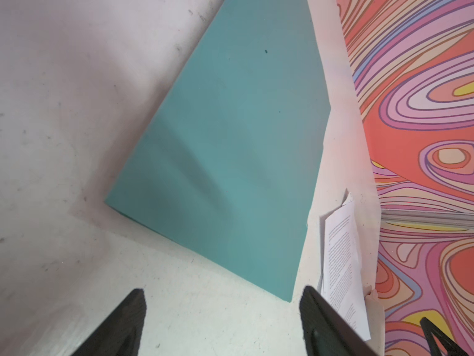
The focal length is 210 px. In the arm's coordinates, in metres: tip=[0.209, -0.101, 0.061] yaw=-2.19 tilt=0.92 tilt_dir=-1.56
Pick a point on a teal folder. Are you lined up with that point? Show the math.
Teal folder: at (216, 181)
Where the gripper would land if it went straight down: (157, 272)
Gap right in the image ≈ 0.048 m
Gap up in the image ≈ 0.054 m
Image right, in the arm's axes = (cos(yaw), sin(yaw)) = (cos(-2.19), sin(-2.19)) = (-0.580, -0.814)
Image up, in the arm's axes = (-sin(yaw), cos(yaw)) = (0.814, -0.580)
Move = gap right × image right + gap up × image up = 0.048 × (-0.580, -0.814) + 0.054 × (0.814, -0.580) = (0.016, -0.070) m
New position = tip + move = (0.209, -0.101) + (0.016, -0.070) = (0.225, -0.171) m
Length of the move = √(0.016² + (-0.070)²) = 0.072 m
Lined up (within 0.02 m)? 0.072 ≥ 0.02, so no
